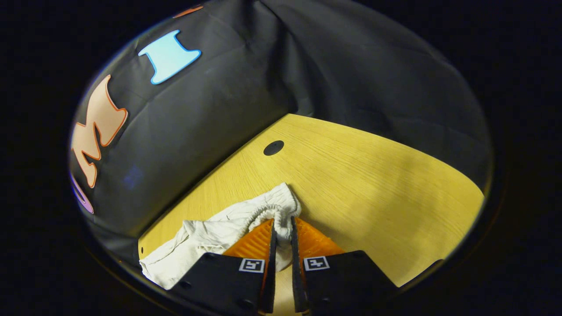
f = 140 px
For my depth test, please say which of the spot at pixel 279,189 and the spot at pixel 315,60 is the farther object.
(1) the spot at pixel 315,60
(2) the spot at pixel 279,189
(1) the spot at pixel 315,60
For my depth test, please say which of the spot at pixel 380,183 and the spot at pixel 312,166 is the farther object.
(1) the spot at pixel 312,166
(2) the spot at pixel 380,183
(1) the spot at pixel 312,166
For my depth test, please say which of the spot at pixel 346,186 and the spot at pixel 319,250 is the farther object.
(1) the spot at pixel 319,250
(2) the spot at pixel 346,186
(2) the spot at pixel 346,186
